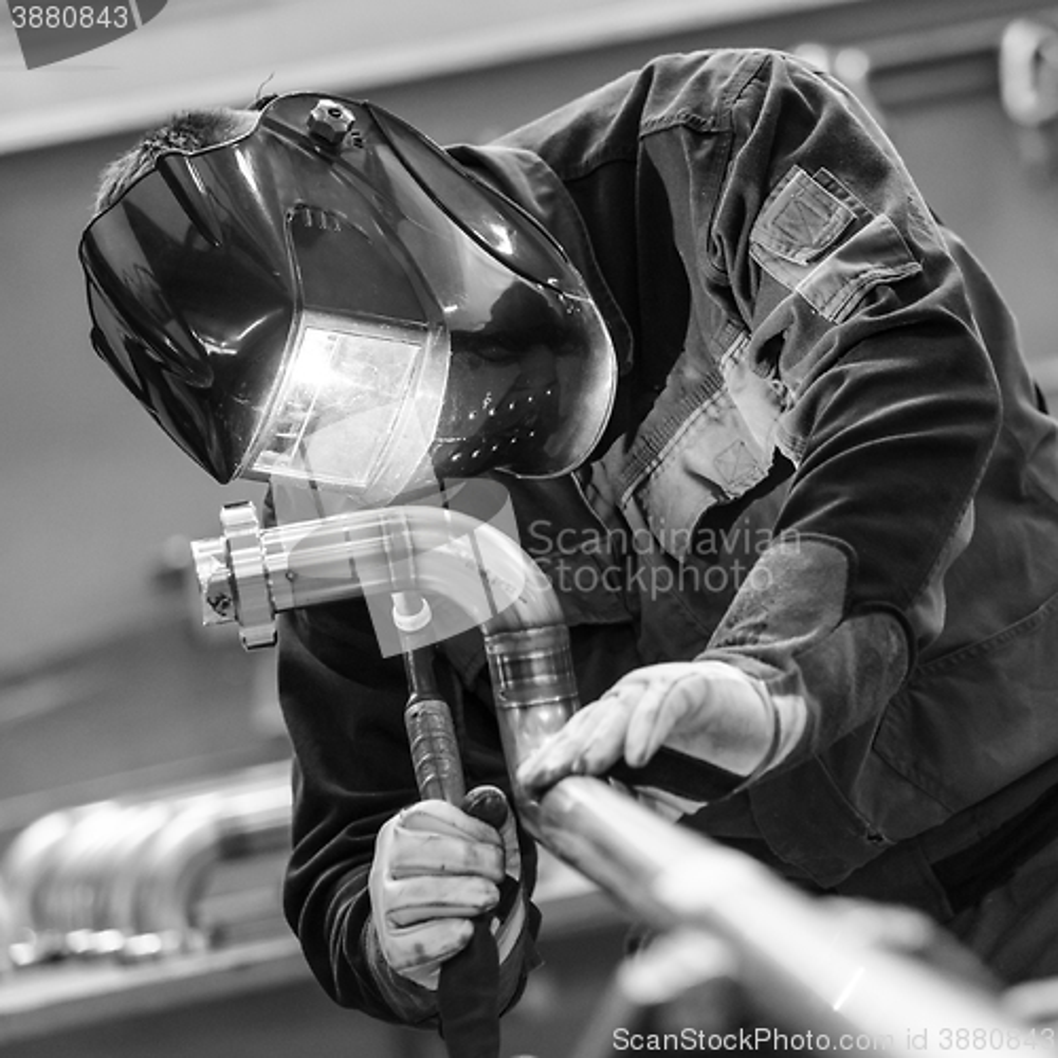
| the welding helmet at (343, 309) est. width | 0.24 meters |
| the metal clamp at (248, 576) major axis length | 0.09 meters |
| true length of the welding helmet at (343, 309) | 0.36 meters |
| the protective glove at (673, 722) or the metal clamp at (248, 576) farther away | The metal clamp |
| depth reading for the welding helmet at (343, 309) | 1.49 meters |
